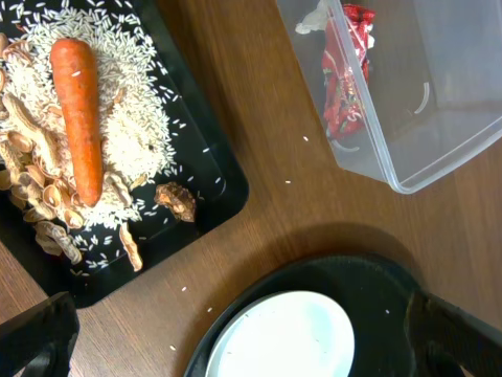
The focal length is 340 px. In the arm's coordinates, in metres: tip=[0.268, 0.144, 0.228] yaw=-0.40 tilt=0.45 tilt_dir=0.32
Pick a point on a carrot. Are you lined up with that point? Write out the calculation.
Carrot: at (72, 57)
Where the gripper would land: (155, 185)
Offset right in the image ≈ -0.060 m
Offset up in the image ≈ 0.103 m
Image right, in the arm's axes = (cos(yaw), sin(yaw)) = (cos(-0.40), sin(-0.40)) = (0.921, -0.389)
Image up, in the arm's axes = (-sin(yaw), cos(yaw)) = (0.389, 0.921)
Move = offset right × image right + offset up × image up = -0.060 × (0.921, -0.389) + 0.103 × (0.389, 0.921) = (-0.015, 0.118) m
Target = tip + move = (0.268, 0.144) + (-0.015, 0.118) = (0.253, 0.262) m
Distance to move = √((-0.015)² + 0.118²) = 0.119 m
Lined up (within 0.02 m)? 0.119 ≥ 0.02, so no
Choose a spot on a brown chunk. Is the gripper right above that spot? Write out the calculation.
Brown chunk: at (175, 198)
Where the gripper would land: (155, 185)
Offset right in the image ≈ 0.015 m
Offset up in the image ≈ -0.010 m
Image right, in the arm's axes = (cos(yaw), sin(yaw)) = (cos(-0.40), sin(-0.40)) = (0.921, -0.389)
Image up, in the arm's axes = (-sin(yaw), cos(yaw)) = (0.389, 0.921)
Move = offset right × image right + offset up × image up = 0.015 × (0.921, -0.389) + (-0.010) × (0.389, 0.921) = (0.010, -0.015) m
Target = tip + move = (0.268, 0.144) + (0.010, -0.015) = (0.278, 0.129) m
Distance to move = √(0.010² + (-0.015)²) = 0.018 m
Lined up (within 0.02 m)? 0.018 < 0.02, so yes
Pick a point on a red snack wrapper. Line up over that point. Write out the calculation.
Red snack wrapper: at (342, 114)
Where the gripper would land: (155, 185)
Offset right in the image ≈ 0.165 m
Offset up in the image ≈ 0.067 m
Image right, in the arm's axes = (cos(yaw), sin(yaw)) = (cos(-0.40), sin(-0.40)) = (0.921, -0.389)
Image up, in the arm's axes = (-sin(yaw), cos(yaw)) = (0.389, 0.921)
Move = offset right × image right + offset up × image up = 0.165 × (0.921, -0.389) + 0.067 × (0.389, 0.921) = (0.178, -0.002) m
Target = tip + move = (0.268, 0.144) + (0.178, -0.002) = (0.446, 0.142) m
Distance to move = √(0.178² + (-0.002)²) = 0.178 m
Lined up to begin with (within 0.02 m)? 0.178 ≥ 0.02, so no
